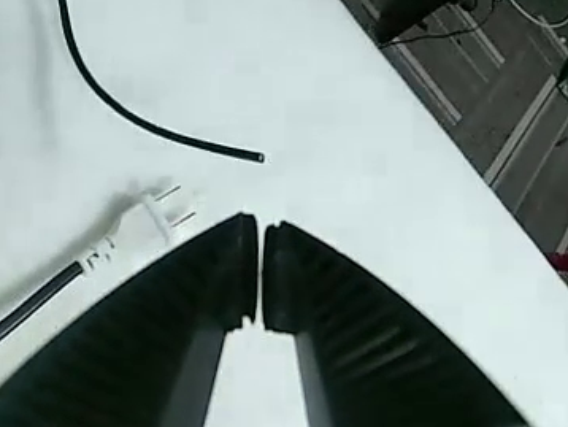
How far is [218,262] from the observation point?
0.392ft

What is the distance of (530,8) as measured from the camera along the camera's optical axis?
1.881 metres

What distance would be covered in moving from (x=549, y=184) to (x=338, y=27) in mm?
1454

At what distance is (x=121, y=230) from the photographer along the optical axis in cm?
29.2

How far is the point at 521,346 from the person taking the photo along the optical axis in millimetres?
404

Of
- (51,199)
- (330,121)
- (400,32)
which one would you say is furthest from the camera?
(400,32)

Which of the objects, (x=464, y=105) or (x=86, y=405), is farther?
(x=464, y=105)

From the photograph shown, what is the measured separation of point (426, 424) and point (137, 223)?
0.222m

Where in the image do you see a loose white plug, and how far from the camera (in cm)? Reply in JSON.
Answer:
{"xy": [151, 219], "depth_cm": 29.9}

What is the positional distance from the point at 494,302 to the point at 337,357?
0.322 m

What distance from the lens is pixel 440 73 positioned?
1619 millimetres

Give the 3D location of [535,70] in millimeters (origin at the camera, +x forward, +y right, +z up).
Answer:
(1820, 641, 364)

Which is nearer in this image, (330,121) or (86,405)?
(86,405)

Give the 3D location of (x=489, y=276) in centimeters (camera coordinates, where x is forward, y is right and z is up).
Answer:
(40.6, 11.4, -3.5)

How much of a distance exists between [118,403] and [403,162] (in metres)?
0.318

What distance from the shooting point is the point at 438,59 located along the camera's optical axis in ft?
5.343

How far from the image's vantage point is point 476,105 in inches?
65.29

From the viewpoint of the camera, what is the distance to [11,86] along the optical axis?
29.1cm
